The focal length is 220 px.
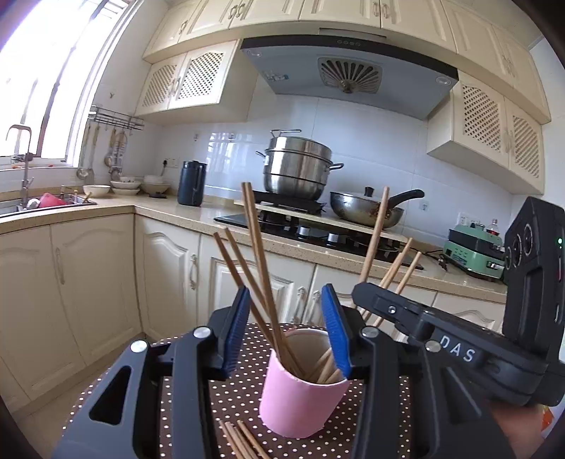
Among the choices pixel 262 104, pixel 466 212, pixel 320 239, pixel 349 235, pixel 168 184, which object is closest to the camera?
pixel 320 239

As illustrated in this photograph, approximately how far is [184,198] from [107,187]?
0.48 meters

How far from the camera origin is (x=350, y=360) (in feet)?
0.21

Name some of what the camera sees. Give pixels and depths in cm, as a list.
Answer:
- black handle [410,195]: 52.3 cm
- pink cylindrical cup [300,399]: 13.9 cm
- stacked stainless-steel steamer pot [298,170]: 80.0 cm
- dark blue kettle [191,184]: 99.7 cm
- black gas hob [318,237]: 77.3 cm

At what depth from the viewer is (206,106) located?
0.95 m

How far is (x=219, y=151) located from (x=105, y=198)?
0.78 m

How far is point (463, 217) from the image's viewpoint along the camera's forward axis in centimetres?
93.1

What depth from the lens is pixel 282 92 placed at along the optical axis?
1079 millimetres

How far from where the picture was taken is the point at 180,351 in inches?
2.43

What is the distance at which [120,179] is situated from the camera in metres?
1.05

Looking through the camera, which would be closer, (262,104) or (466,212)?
(466,212)

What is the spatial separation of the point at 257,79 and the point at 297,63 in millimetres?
506

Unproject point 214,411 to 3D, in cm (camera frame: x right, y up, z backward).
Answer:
(-7.9, -19.9, -17.6)

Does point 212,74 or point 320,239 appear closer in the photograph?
point 320,239

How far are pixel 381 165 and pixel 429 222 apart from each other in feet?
1.36

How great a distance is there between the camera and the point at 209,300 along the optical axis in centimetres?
75.8

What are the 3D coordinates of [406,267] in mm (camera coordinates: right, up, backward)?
(388, -100, -607)

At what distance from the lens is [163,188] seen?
49.77 inches
